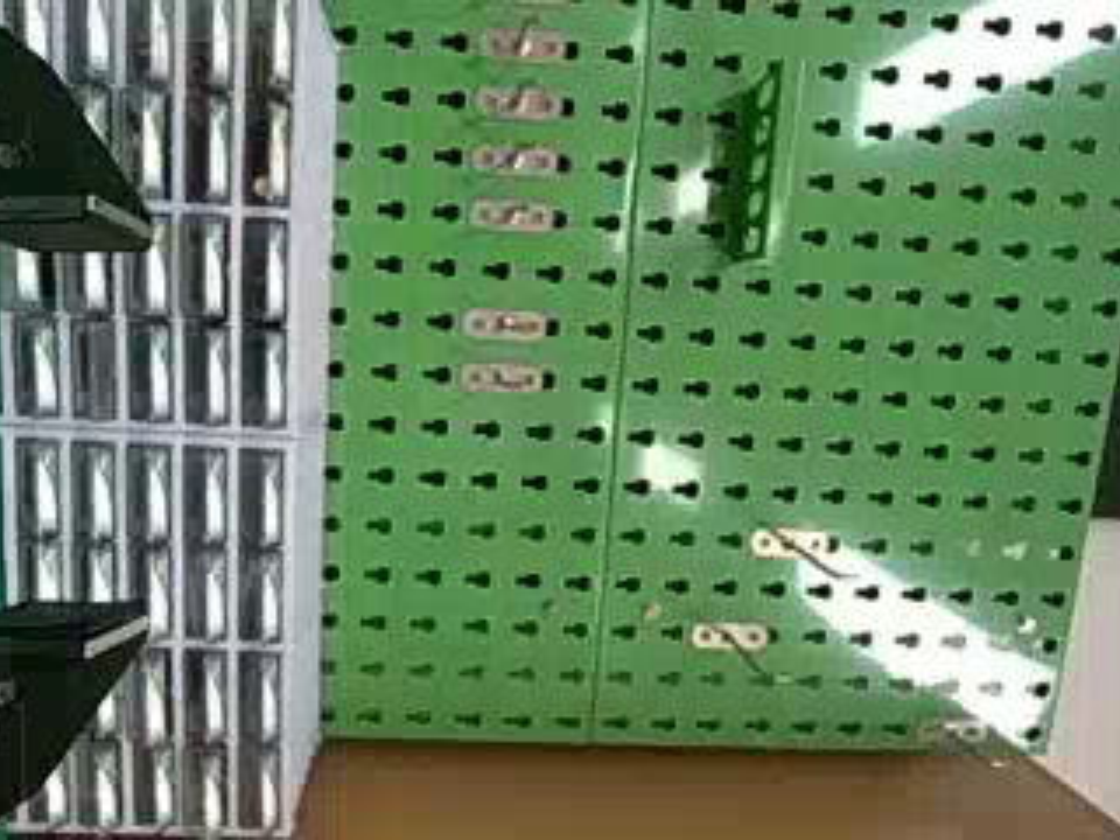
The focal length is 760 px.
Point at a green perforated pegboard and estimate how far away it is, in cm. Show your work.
Position in the image: (824, 281)
Edge pixels: (340, 359), (1110, 377)
Size in the image = √((1110 - 340)² + (377 - 359)²) = 770 px
Real size ≈ 74.3 cm
Depth = focal length · real size / size in the image = 760 · 74.3 / 770 = 73.3 cm
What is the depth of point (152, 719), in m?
0.58
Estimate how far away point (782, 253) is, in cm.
69.6
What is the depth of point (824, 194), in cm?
68.9
